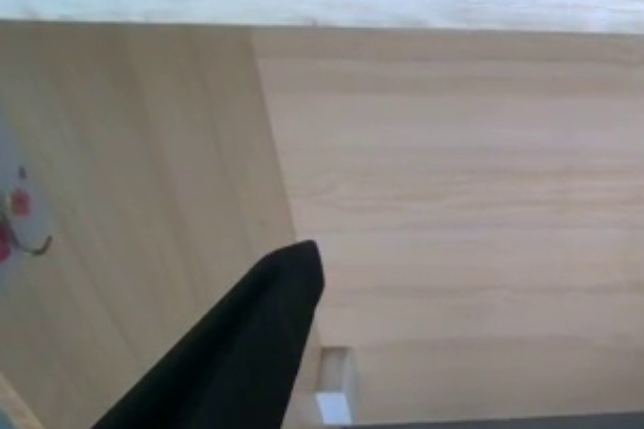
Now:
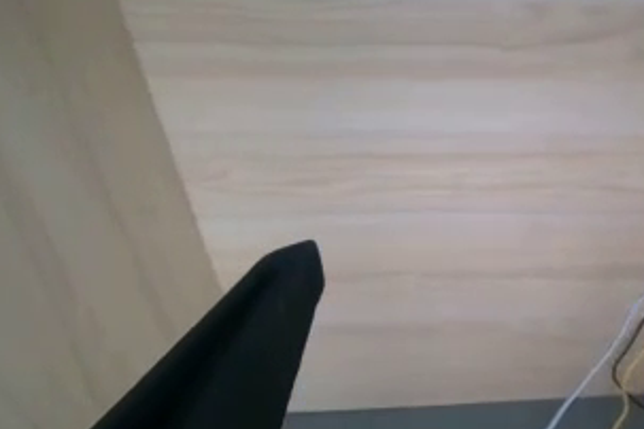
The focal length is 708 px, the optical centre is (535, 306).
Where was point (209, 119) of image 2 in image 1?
[323, 136]
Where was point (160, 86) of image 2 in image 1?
[279, 101]
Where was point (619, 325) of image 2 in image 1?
out of view
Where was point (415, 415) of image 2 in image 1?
out of view
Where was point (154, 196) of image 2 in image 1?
[271, 215]
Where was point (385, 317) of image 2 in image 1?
[473, 332]
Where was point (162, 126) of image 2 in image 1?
[276, 142]
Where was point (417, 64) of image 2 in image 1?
[539, 80]
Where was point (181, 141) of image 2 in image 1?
[293, 157]
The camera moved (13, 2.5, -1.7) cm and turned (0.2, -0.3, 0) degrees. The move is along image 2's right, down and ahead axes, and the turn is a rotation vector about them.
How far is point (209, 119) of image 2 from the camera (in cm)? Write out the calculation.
In image 1: (323, 136)
Lens distortion: small
With the camera's turn undone = (323, 136) rotated by (-0.2, 0.3, 0) degrees = (327, 139)
Parallax in x = 327 - 209 = 118 px
Pixels from centre = 327 - 535 = -208 px
Depth = (focal length × move right - pixels from centre × move ahead) / parallax = (708 × 13 - (-208) × (-1.7)) / 118 = (9204 - 353.6) / 118 = 8850.4 / 118 = 75.0 cm
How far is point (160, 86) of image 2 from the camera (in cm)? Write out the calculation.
In image 1: (279, 101)
Lens distortion: small
With the camera's turn undone = (279, 101) rotated by (-0.2, 0.3, 0) degrees = (283, 104)
Parallax in x = 283 - 160 = 123 px
Pixels from centre = 283 - 535 = -252 px
Depth = (focal length × move right - pixels from centre × move ahead) / parallax = (708 × 13 - (-252) × (-1.7)) / 123 = (9204 - 428.4) / 123 = 8775.6 / 123 = 71.3 cm
